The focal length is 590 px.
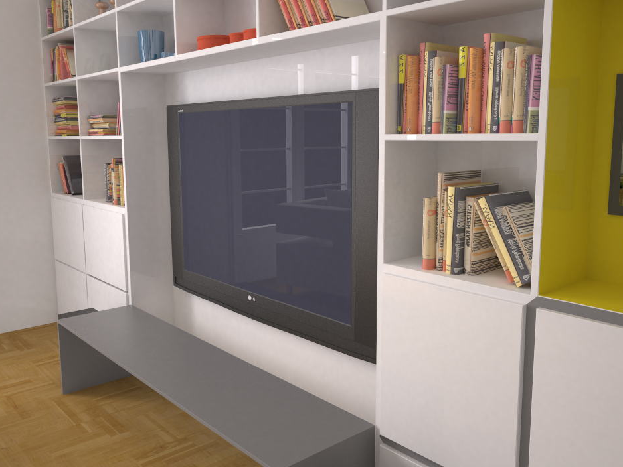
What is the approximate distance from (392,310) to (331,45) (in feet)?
3.69

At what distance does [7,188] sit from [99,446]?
233 centimetres

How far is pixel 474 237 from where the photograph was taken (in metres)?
1.78

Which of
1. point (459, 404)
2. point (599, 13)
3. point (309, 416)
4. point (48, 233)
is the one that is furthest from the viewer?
point (48, 233)

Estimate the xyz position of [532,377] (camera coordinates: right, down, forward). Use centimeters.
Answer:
(59, 39, 161)

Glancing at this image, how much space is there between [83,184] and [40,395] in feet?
4.54

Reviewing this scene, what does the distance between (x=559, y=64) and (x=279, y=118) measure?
53.1 inches

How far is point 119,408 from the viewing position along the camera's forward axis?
3.16 m

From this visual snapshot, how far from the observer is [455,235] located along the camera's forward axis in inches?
70.6

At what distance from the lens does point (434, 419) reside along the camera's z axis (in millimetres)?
1858

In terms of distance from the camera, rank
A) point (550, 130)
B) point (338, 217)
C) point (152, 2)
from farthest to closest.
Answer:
point (152, 2), point (338, 217), point (550, 130)

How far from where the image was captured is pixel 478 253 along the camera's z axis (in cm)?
180

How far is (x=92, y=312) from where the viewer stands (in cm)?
338

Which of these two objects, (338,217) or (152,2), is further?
(152,2)

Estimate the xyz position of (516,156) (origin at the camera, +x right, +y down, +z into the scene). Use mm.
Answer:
(648, -245, 1871)

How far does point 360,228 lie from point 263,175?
2.14ft

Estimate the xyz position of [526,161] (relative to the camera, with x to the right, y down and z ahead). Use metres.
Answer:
(0.67, -0.23, 1.85)

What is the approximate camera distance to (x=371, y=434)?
6.82 ft

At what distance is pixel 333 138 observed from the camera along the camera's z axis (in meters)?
2.37

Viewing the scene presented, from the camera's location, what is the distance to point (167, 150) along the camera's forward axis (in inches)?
141

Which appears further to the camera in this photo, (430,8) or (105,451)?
(105,451)

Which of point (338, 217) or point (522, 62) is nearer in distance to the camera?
point (522, 62)

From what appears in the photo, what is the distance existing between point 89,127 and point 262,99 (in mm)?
1755
